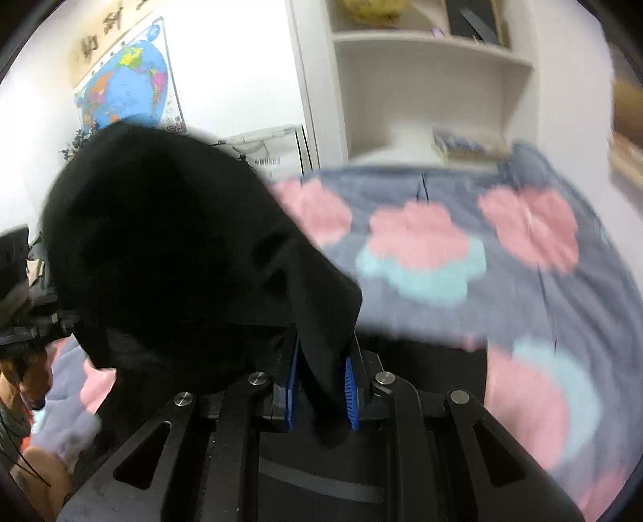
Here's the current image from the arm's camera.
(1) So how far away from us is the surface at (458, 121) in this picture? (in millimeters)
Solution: Around 640mm.
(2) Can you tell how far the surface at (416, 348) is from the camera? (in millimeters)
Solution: 247mm from the camera.
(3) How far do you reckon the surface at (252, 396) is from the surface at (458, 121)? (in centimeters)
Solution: Just about 93.4cm.
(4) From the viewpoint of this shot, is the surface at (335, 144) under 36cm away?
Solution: no
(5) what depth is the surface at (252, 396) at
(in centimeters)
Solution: 6.8cm, roughly.
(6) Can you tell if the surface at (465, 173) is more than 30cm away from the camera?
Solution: yes
